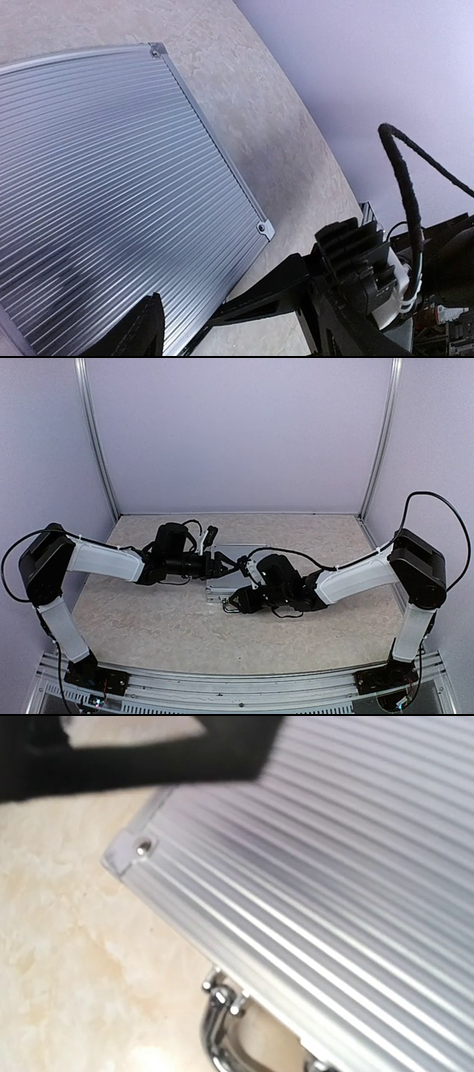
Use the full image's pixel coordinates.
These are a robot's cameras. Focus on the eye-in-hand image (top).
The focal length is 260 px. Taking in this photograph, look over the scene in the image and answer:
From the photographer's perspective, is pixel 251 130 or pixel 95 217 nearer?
pixel 95 217

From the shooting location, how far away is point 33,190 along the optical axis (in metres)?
0.103

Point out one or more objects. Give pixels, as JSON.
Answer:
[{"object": "black cable", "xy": [408, 186]}]

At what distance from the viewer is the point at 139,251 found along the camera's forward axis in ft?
0.444

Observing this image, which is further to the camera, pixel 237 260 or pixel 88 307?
pixel 237 260

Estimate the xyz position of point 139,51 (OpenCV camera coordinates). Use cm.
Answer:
(-8.2, -10.5, 18.9)

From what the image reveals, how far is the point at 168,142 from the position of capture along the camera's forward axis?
180mm

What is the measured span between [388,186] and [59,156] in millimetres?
722

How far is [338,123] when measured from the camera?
0.636 meters

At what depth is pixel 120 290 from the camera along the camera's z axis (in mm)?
118

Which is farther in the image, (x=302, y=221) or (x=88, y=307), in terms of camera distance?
(x=302, y=221)

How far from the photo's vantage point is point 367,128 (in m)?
0.601

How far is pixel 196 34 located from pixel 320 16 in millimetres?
364

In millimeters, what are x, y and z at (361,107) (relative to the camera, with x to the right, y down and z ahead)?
(310, -176, 589)

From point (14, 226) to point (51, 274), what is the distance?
0.096 feet

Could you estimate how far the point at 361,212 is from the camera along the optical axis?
0.650 metres

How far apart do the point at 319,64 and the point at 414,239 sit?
61.6 centimetres

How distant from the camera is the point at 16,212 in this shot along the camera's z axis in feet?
0.304
